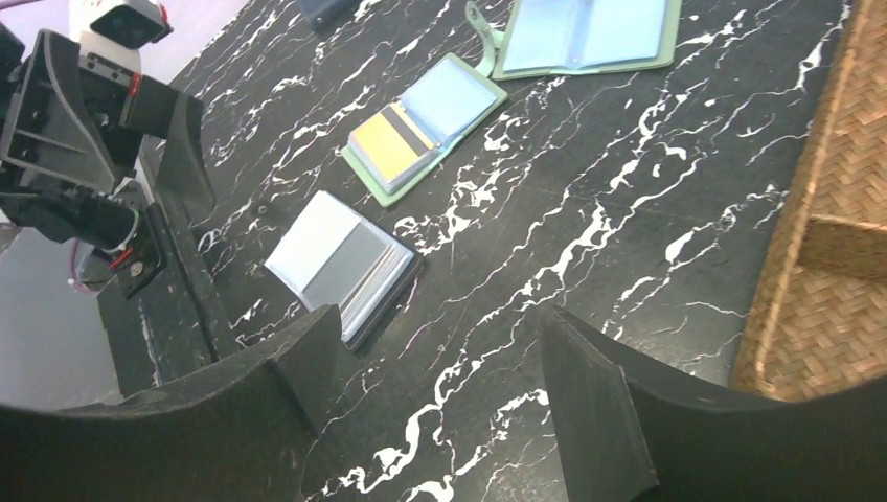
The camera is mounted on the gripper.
Please determine the vector pointing from the gripper's fingertips to the pale blue bifold, with components in inches along the camera axes (x right, y down, z forward).
(5.1, -8.7, 10.2)

Report the vector from the camera to the credit cards as three numbers in inches, with axes x right, y down, z forward.
(-2.1, -4.4, 17.6)

